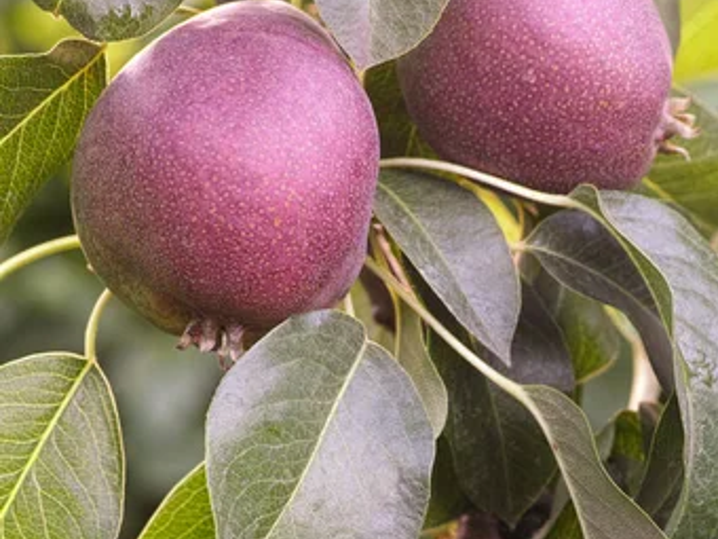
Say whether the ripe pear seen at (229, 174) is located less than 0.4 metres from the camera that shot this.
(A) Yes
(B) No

(B)

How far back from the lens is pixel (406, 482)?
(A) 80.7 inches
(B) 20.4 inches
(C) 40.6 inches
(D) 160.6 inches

(B)

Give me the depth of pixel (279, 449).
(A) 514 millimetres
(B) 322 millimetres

(A)

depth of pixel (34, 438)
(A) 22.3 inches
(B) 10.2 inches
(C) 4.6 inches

(A)

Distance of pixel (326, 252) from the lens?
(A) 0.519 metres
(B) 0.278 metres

(A)

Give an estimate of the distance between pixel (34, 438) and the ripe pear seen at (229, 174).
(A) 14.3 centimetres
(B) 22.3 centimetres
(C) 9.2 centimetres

(C)

